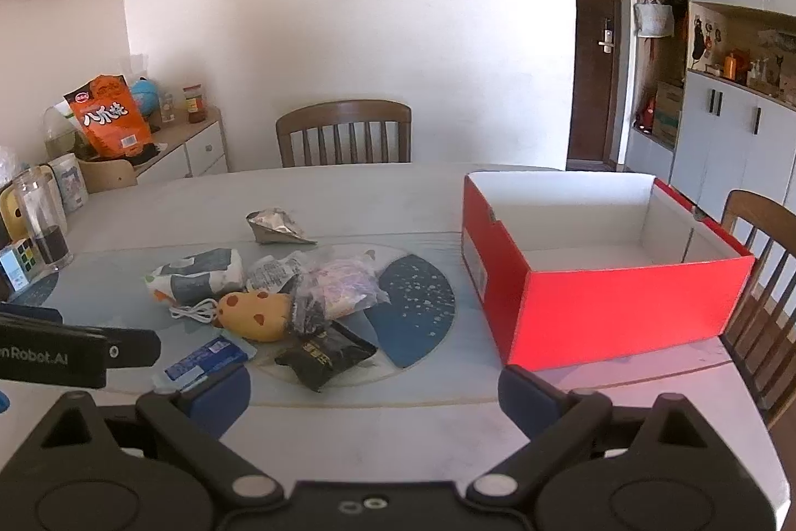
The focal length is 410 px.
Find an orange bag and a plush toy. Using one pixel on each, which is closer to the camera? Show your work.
Orange bag: pixel (105, 108), depth ≈ 74.9 cm
Plush toy: pixel (255, 315), depth ≈ 35.9 cm
Compare the depths: 35.9 < 74.9
Closer to the camera: plush toy
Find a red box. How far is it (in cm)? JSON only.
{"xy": [554, 285], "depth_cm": 27.9}
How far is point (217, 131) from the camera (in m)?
1.296
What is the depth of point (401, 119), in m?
1.264
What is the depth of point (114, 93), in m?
0.724
